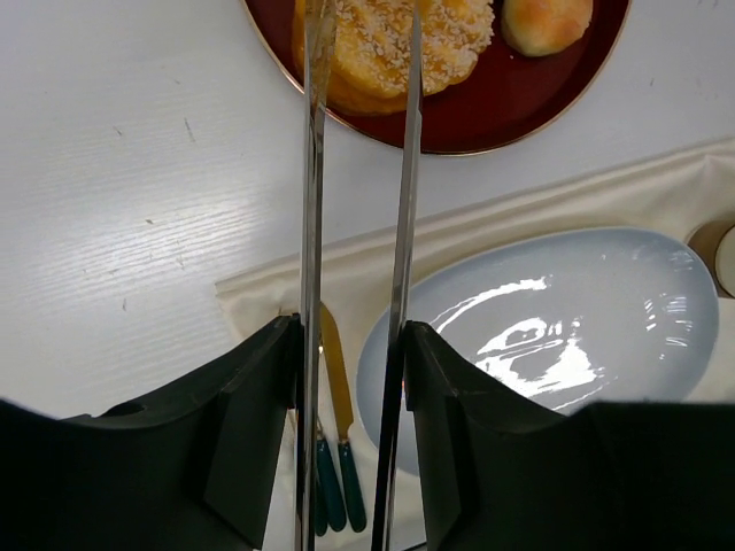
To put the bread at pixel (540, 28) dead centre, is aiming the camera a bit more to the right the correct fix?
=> Yes.
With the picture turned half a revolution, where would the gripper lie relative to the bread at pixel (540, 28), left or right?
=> Right.
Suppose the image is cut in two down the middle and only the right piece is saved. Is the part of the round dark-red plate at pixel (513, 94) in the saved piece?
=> Yes.
